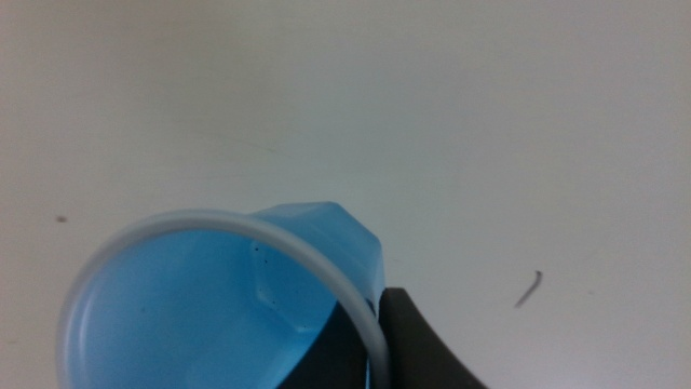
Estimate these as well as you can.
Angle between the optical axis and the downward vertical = 8 deg
